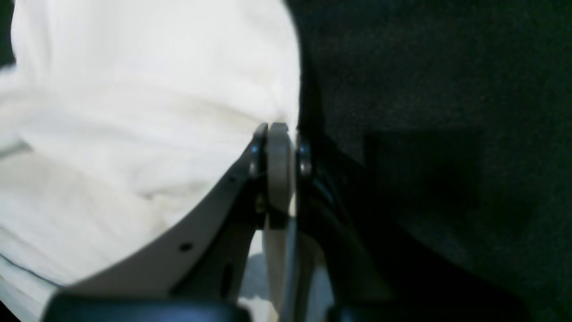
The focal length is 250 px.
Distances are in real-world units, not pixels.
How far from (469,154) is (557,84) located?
0.041 meters

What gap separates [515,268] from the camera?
115 mm

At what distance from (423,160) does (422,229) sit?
0.119 feet

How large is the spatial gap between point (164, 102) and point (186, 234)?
10.7 cm

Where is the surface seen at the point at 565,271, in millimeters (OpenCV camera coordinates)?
(127, 50, 108)

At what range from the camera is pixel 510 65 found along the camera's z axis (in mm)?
100

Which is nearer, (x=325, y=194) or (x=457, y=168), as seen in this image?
(x=325, y=194)

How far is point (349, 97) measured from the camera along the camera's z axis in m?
0.124

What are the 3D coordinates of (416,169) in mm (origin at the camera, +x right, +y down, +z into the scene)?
(64, 4, 120)

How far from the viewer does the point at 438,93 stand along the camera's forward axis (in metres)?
0.111

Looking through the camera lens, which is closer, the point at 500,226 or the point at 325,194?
the point at 325,194

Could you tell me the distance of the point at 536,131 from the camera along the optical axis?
0.335 ft

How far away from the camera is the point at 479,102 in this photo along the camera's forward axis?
106 mm

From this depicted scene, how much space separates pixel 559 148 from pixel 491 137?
0.025 m

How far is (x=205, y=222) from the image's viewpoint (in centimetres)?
6.6

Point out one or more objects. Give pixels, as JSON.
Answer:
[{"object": "white cloth", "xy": [134, 112]}]

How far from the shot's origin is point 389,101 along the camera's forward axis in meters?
0.118
